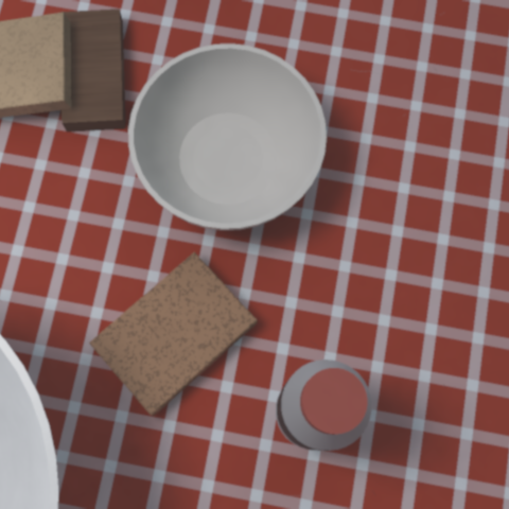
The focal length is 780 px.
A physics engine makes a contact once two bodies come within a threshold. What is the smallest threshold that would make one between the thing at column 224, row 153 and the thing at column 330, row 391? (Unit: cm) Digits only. 8.4
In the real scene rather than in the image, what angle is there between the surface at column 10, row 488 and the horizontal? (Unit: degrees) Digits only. 58
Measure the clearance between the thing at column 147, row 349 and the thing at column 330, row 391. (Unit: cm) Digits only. 3.8
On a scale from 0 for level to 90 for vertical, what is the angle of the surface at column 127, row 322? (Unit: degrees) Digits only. 0
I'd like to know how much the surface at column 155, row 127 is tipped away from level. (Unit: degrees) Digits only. 58
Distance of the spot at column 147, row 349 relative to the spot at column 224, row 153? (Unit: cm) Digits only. 13.3
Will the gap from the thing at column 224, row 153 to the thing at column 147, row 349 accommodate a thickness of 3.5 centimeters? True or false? false
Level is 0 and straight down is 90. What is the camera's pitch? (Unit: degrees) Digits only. 76
